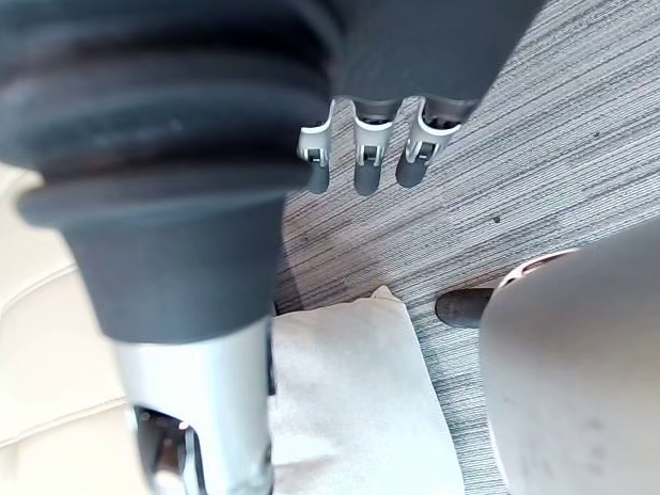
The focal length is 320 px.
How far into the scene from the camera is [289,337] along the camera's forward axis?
0.387m

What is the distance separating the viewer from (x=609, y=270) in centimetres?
11.7

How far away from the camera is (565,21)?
1.905ft

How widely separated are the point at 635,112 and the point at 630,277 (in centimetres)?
59.8

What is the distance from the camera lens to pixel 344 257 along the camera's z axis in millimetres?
661

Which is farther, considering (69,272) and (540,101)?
(540,101)

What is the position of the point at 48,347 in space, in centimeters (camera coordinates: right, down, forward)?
(-35.9, 12.7, 39.0)

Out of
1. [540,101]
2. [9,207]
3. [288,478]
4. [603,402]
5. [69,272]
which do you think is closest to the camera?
[603,402]

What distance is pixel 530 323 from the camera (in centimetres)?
13.8

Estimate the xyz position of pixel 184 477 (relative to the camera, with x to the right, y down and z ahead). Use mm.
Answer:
(-30, 48, 63)

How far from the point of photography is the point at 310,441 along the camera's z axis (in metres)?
0.344

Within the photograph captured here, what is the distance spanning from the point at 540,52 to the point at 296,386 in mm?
682

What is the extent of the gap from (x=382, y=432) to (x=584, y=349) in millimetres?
350

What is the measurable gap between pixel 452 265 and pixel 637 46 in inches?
17.80

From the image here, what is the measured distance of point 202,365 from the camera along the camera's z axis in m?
0.064

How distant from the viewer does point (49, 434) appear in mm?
361

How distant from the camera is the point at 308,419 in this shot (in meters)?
0.352

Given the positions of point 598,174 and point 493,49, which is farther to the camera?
point 598,174

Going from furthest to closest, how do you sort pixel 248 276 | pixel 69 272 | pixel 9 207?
pixel 9 207 > pixel 69 272 > pixel 248 276

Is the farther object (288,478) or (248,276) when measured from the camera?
(288,478)

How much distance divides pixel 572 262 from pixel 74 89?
16.9cm

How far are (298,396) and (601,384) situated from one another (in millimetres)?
311

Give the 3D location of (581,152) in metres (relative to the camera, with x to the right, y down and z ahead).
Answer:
(0.403, -0.153, 0.536)
